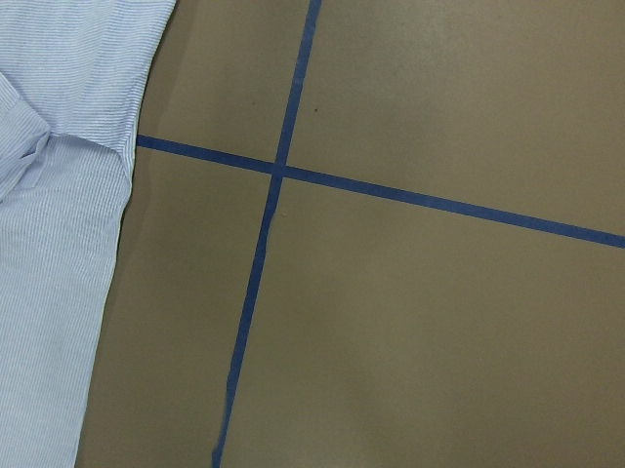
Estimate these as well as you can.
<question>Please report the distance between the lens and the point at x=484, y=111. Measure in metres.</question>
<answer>0.383 metres</answer>
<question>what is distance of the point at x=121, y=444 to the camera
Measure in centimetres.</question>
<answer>39.9 centimetres</answer>
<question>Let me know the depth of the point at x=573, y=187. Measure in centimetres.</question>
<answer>38.1 centimetres</answer>
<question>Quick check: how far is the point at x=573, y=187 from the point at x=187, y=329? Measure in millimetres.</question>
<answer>352 millimetres</answer>
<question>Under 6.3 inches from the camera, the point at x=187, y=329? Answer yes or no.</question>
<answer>no</answer>
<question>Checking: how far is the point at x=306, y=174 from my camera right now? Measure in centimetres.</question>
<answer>39.0 centimetres</answer>
